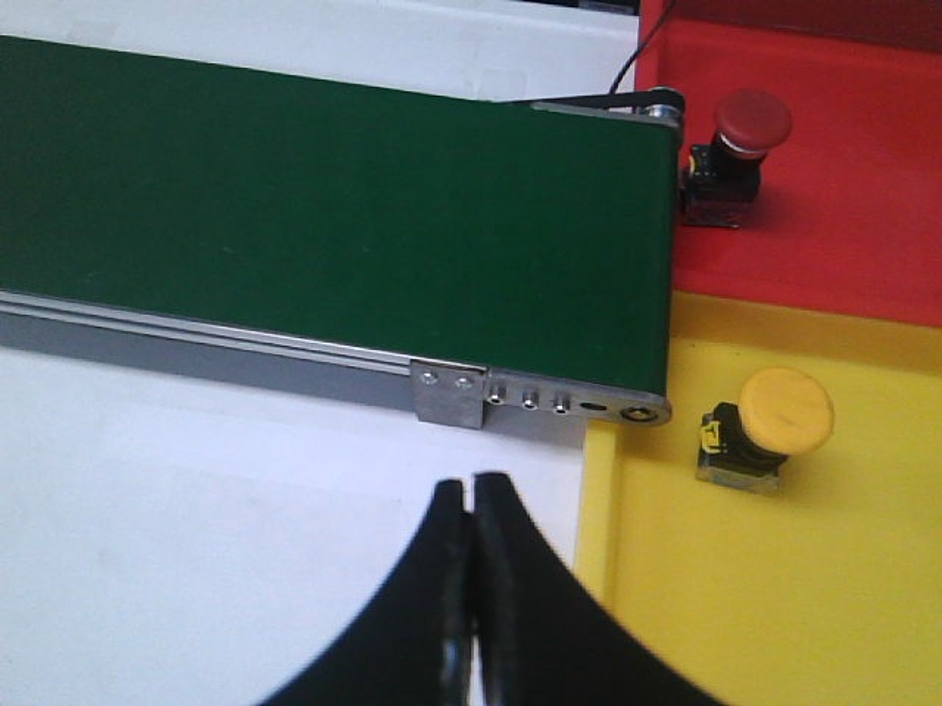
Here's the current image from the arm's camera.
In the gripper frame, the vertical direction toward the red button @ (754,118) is up.
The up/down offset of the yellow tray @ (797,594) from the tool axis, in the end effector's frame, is 15.7 cm down.
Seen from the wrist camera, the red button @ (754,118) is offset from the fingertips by 13.8 cm to the right.
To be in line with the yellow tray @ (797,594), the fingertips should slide 14.7 cm to the right.
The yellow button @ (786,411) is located 22.0 cm from the end effector's fingertips.
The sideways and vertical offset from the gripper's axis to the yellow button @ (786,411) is 12.6 cm to the right and 6.2 cm down.
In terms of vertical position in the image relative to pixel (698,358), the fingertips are further down.
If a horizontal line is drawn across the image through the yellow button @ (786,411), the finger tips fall below it.
